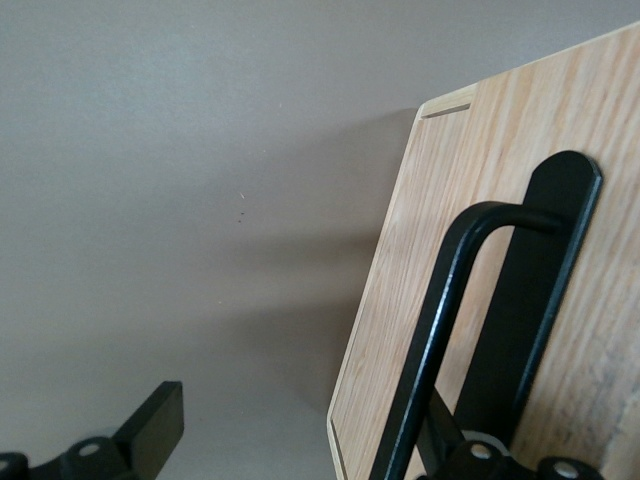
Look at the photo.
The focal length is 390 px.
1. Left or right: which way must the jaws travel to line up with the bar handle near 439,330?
Right
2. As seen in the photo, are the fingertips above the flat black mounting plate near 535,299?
No
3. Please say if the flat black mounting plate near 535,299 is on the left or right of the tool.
Right
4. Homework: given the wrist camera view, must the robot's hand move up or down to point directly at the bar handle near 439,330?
Up
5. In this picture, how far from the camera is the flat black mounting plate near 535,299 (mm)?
Approx. 140 millimetres
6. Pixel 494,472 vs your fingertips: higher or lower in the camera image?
Lower
